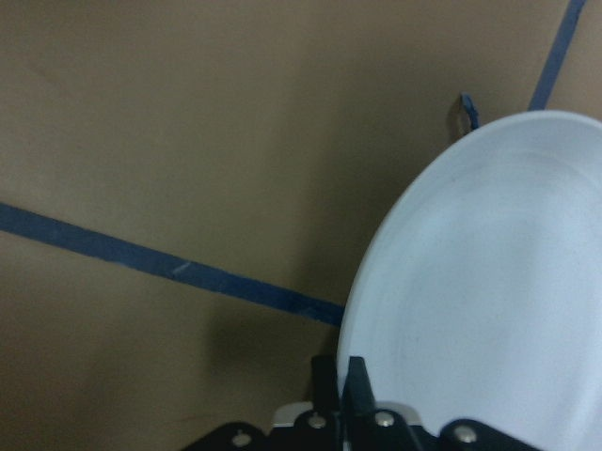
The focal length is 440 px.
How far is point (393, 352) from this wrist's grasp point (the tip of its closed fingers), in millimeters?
60

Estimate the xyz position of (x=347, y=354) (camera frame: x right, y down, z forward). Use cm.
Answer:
(1.6, 4.6, 15.6)

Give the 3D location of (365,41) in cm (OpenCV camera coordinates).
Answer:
(2.7, -8.2, 19.4)

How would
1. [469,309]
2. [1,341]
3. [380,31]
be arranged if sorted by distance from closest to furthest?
1. [1,341]
2. [380,31]
3. [469,309]

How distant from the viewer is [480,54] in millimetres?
211

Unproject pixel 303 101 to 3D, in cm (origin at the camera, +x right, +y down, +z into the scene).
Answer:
(0.0, -5.4, 18.8)

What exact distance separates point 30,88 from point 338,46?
0.402 feet

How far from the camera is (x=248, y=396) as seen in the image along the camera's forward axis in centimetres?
19.6

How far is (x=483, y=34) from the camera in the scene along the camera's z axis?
210 mm

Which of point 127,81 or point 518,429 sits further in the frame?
point 518,429

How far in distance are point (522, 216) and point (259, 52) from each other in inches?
6.01

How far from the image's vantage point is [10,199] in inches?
6.36

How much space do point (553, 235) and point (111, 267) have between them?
0.213 m

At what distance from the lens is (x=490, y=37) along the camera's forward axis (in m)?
0.212

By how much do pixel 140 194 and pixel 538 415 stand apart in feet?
0.743

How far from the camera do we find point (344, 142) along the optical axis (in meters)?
0.196

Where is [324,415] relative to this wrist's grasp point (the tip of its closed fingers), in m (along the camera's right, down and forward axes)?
(-0.007, -0.008, -0.045)

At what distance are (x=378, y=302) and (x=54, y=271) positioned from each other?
0.457 feet

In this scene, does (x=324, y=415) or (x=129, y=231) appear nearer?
(x=324, y=415)

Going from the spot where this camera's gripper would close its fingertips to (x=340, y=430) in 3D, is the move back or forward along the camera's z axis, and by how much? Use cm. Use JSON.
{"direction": "back", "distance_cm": 4.7}

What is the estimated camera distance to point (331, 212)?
19.7 centimetres

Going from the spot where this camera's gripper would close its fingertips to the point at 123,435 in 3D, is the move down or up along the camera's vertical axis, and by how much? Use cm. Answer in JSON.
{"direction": "down", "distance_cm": 3.0}

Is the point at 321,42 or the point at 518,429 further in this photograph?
the point at 518,429

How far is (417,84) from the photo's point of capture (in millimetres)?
203

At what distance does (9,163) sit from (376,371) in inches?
6.96

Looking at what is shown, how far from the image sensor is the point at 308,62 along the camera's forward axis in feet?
0.614

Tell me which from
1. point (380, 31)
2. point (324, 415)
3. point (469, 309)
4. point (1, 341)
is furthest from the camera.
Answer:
point (469, 309)
